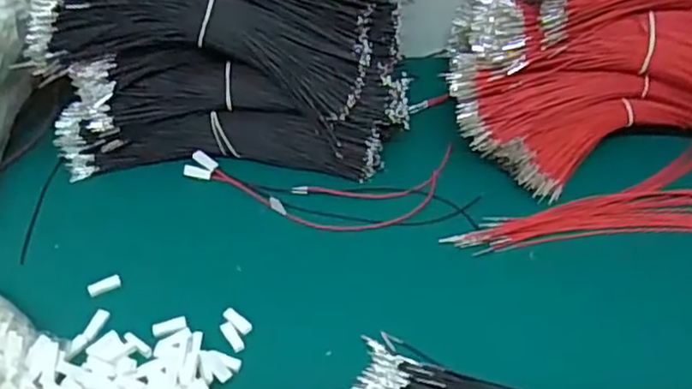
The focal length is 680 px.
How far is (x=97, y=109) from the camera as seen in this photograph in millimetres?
481

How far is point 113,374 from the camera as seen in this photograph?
0.377 meters

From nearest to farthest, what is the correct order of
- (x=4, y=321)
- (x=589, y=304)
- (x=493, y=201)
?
(x=4, y=321)
(x=589, y=304)
(x=493, y=201)

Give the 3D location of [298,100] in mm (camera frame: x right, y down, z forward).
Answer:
(-34, -66, 478)

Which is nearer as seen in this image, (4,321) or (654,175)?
(4,321)

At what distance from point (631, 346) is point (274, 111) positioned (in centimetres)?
28.2

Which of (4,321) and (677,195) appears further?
(677,195)

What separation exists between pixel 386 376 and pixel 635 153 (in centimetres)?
26.9

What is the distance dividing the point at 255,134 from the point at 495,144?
0.172 m

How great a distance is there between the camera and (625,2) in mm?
444

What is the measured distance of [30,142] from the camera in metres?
0.520

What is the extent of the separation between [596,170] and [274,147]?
23.7cm

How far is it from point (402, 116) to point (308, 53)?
0.269 ft

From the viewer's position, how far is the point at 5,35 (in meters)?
0.488

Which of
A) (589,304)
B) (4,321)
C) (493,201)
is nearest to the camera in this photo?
(4,321)

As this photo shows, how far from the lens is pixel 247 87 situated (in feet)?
1.589

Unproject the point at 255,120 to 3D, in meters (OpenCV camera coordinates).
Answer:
(-0.066, -0.054, 0.491)

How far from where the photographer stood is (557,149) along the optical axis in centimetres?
48.1

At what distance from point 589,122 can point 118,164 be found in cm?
34.4

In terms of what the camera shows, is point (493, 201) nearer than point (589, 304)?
No

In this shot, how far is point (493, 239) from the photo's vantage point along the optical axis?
0.443m

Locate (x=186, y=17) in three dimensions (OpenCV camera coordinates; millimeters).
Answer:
(-112, -124, 473)

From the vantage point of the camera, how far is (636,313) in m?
0.423
